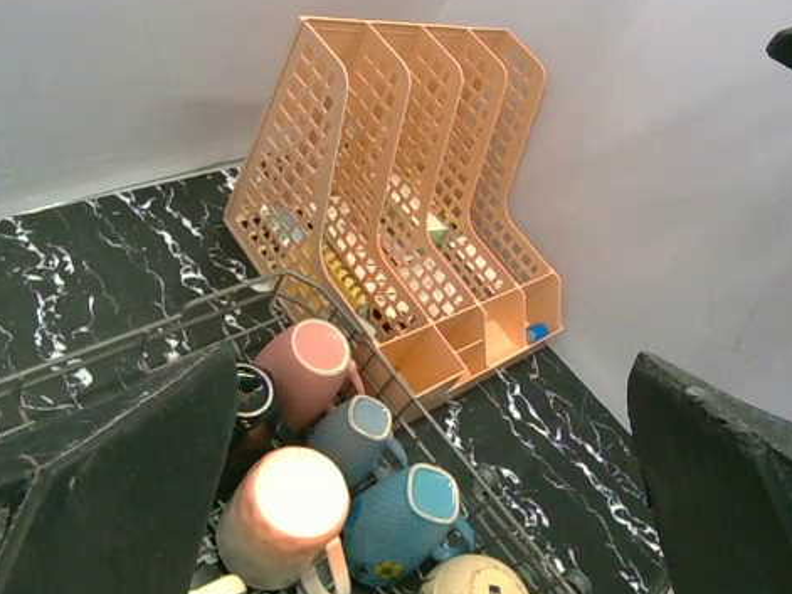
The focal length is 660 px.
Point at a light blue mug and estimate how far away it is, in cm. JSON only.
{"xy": [399, 525], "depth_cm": 53.1}
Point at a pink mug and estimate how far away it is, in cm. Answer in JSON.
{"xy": [308, 362], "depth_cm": 56.2}
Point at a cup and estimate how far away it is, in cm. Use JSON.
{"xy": [286, 514], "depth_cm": 48.1}
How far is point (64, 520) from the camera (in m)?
0.081
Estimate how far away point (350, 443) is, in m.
0.564
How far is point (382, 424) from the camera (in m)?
0.579
